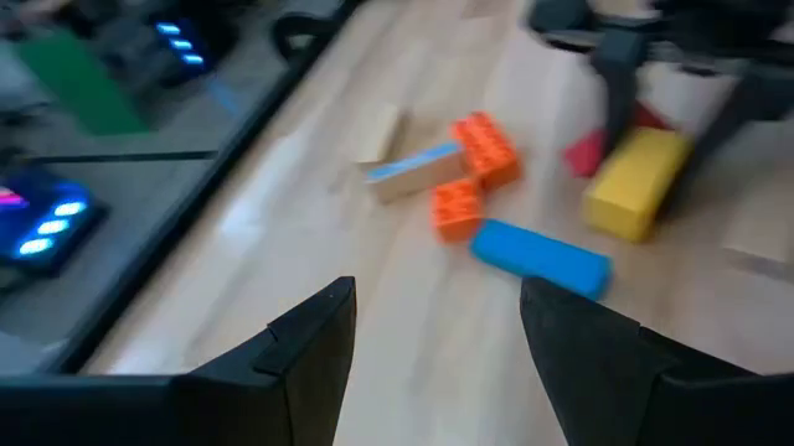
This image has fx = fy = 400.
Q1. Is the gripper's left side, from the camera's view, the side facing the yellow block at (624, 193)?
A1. no

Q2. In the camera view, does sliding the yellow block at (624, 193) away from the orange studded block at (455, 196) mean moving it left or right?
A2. right

